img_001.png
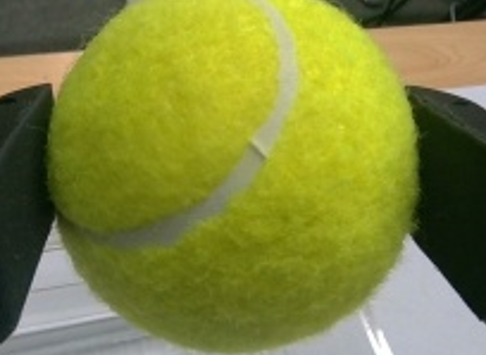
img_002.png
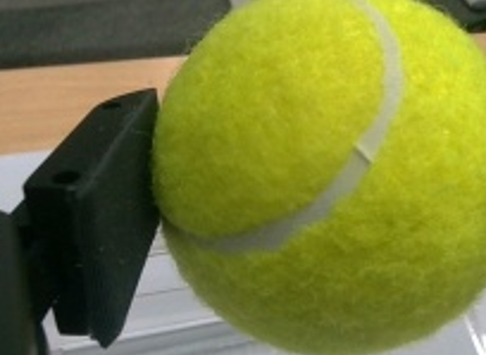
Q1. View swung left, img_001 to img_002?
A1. Yes

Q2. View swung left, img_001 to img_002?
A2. Yes

